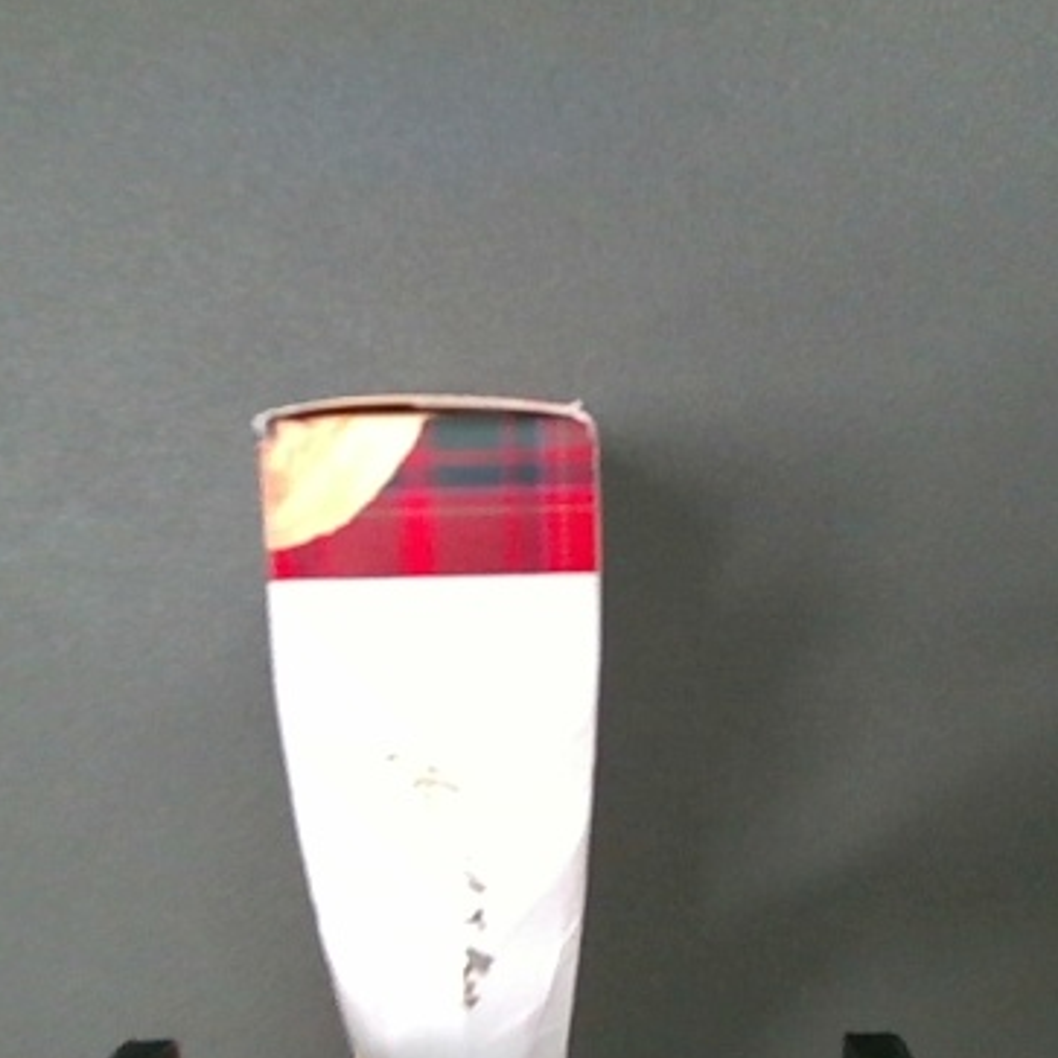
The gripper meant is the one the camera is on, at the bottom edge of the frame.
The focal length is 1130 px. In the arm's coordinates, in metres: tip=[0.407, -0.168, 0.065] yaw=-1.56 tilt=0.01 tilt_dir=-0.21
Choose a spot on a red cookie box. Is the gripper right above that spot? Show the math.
Red cookie box: at (441, 840)
Going straight down, the gripper lands at: (504, 1041)
Error right in the image ≈ -0.004 m
Error up in the image ≈ 0.040 m
Image right, in the arm's axes = (cos(yaw), sin(yaw)) = (cos(-1.56), sin(-1.56)) = (0.011, -1.000)
Image up, in the arm's axes = (-sin(yaw), cos(yaw)) = (1.000, 0.011)
Move = error right * image right + error up * image up = -0.004 * (0.011, -1.000) + 0.040 * (1.000, 0.011) = (0.040, 0.004) m
New position = tip + move = (0.407, -0.168) + (0.040, 0.004) = (0.447, -0.164) m
Length of the move = sqrt(0.040^2 + 0.004^2) = 0.040 m
Lined up (within 0.02 m)? 0.040 >= 0.02, so no
